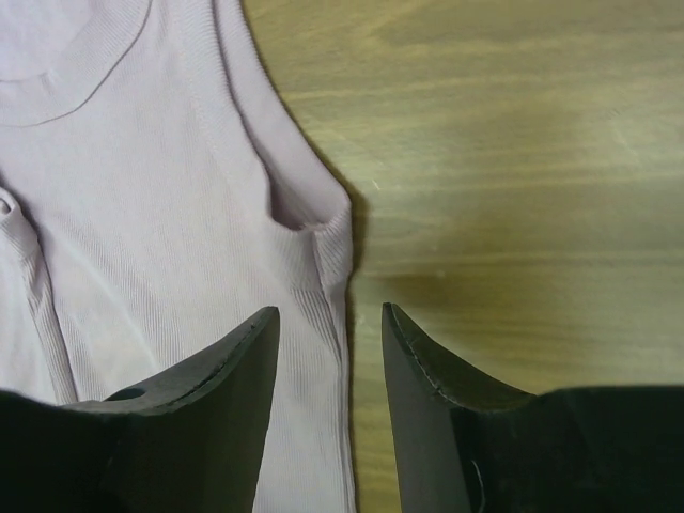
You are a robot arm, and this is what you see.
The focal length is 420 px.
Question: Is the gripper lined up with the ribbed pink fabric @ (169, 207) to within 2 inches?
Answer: No.

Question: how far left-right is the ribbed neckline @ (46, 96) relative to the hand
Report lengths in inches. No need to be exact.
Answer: Measured sideways from the fingers, the position of the ribbed neckline @ (46, 96) is 6 inches left.

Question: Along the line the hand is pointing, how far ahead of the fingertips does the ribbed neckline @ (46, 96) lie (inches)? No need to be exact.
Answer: Projected onto the approach axis, the distance from the fingertips to the ribbed neckline @ (46, 96) comes to 6 inches.

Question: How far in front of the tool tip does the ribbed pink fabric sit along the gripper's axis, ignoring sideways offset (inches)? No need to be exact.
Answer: Counting only the direction the gripper points, the ribbed pink fabric is ahead of the jaw tips by 3 inches.

